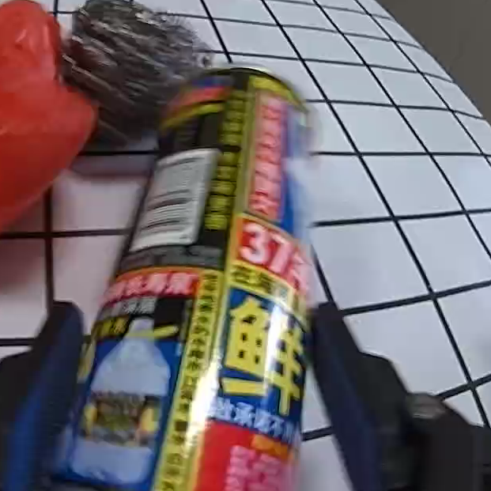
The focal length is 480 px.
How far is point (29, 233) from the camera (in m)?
0.156
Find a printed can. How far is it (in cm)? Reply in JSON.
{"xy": [185, 425], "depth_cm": 7.9}
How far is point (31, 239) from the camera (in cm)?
15.5
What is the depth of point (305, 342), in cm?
10.3
